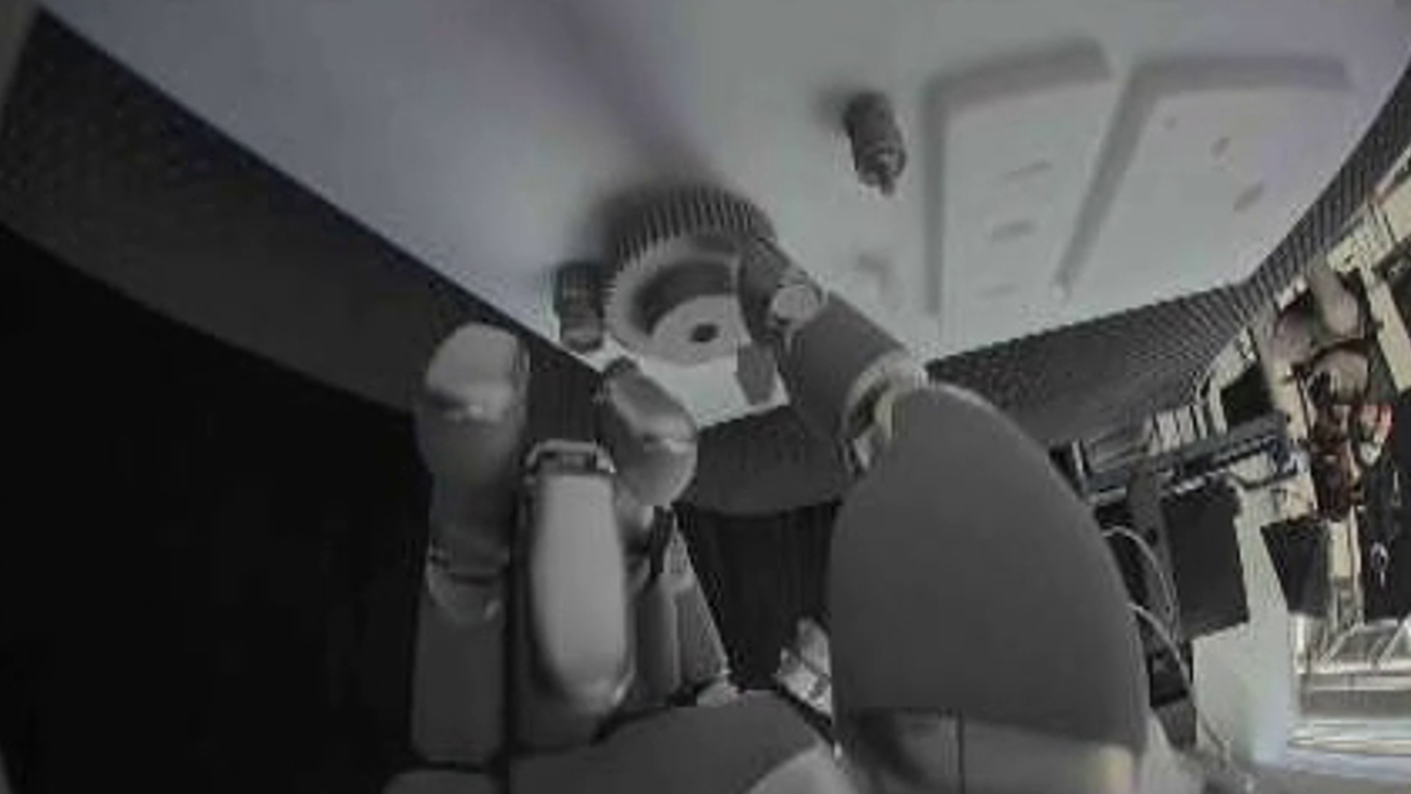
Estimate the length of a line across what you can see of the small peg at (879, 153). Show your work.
Real span ≈ 2.4 cm
Edge pixels: (861, 91), (892, 194)
Span in the image = √((892 - 861)² + (194 - 91)²) = 108 px
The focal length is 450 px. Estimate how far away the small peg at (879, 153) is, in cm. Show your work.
Distance from the camera = focal length × real span / span in the image = 450 × 2.4 / 108 = 10.0 cm
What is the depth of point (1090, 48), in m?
0.079
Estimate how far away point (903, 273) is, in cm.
17.2
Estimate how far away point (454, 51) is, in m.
0.073
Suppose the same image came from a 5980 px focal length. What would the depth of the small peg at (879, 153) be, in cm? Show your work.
Distance from the camera = focal length × real span / span in the image = 5980 × 2.4 / 108 = 132.9 cm
